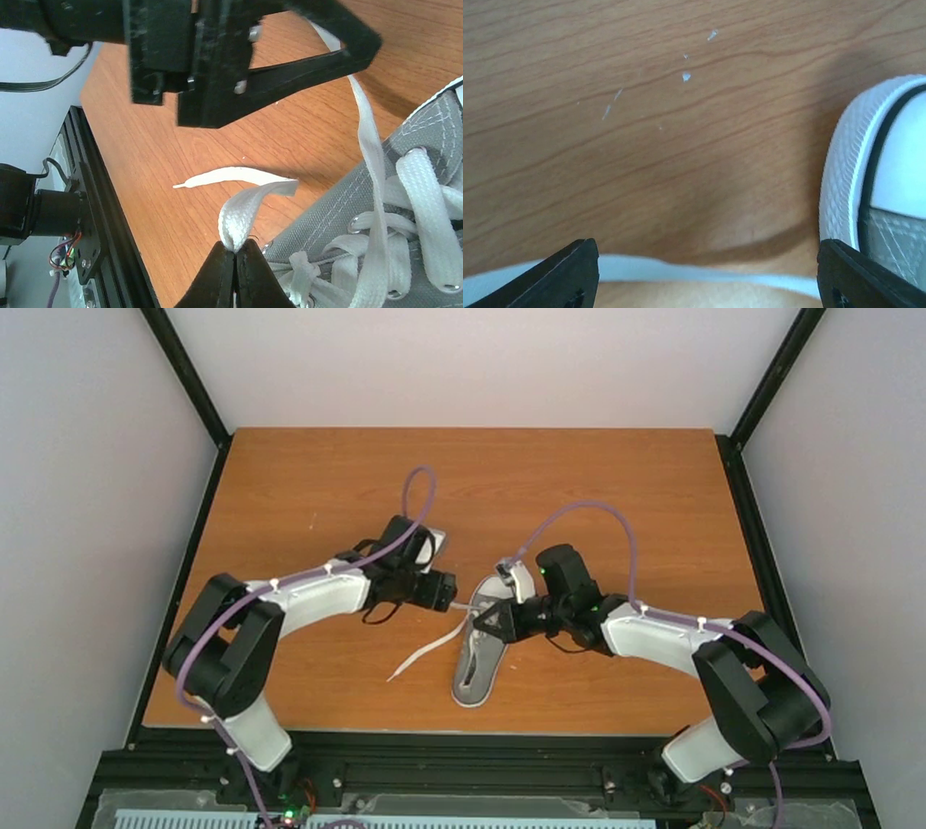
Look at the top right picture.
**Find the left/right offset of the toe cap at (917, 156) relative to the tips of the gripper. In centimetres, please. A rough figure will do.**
Right: 8 centimetres.

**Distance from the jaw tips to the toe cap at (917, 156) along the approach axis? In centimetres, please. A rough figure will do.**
Approximately 3 centimetres.

